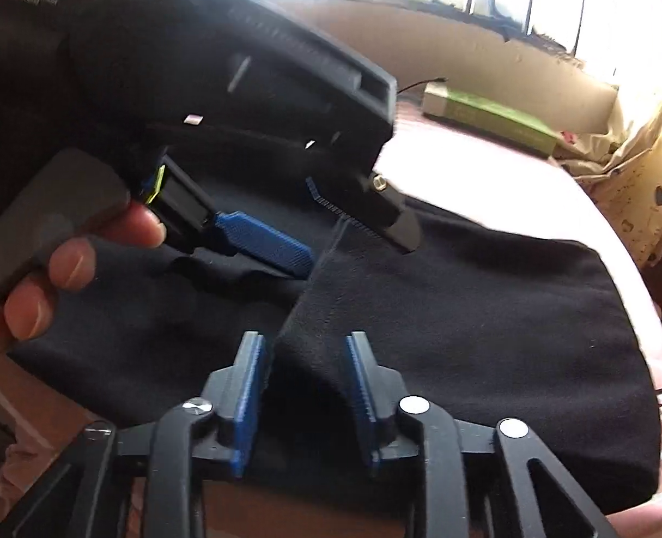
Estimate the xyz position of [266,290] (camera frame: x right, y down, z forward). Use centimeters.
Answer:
(-3.2, 1.1, 16.5)

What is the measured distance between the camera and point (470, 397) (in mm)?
121

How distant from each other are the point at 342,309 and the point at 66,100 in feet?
0.423

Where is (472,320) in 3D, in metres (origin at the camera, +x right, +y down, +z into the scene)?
(0.068, 0.025, 0.151)

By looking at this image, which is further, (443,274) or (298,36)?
(443,274)

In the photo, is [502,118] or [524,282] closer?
[524,282]

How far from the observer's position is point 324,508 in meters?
0.100

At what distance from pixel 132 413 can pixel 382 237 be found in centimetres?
11.9

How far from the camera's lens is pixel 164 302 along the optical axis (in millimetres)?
147

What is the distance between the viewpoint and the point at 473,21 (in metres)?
0.530

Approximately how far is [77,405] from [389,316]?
150mm

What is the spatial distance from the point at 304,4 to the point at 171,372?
76.7 centimetres

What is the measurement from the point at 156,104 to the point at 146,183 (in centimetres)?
3.4

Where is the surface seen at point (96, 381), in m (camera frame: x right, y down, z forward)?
(-0.097, 0.049, 0.109)

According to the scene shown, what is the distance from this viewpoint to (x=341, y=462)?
3.92 inches

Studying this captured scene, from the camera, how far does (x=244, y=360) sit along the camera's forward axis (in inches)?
3.87

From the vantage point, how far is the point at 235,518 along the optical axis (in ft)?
0.307

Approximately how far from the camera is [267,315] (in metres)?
0.152

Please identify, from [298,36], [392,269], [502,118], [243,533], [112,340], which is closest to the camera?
[298,36]

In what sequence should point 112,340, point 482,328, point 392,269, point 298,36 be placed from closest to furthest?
point 298,36 → point 112,340 → point 482,328 → point 392,269

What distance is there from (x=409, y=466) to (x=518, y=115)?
62.0cm

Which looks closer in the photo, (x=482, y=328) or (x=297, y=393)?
(x=297, y=393)

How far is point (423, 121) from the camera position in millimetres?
474
